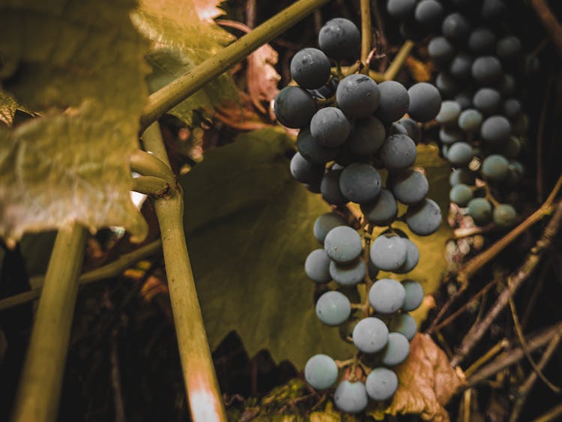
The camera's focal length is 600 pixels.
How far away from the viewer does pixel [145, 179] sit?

Around 7.8 inches.

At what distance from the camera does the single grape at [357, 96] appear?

Around 8.3 inches.

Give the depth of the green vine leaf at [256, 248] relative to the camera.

Around 11.8 inches.

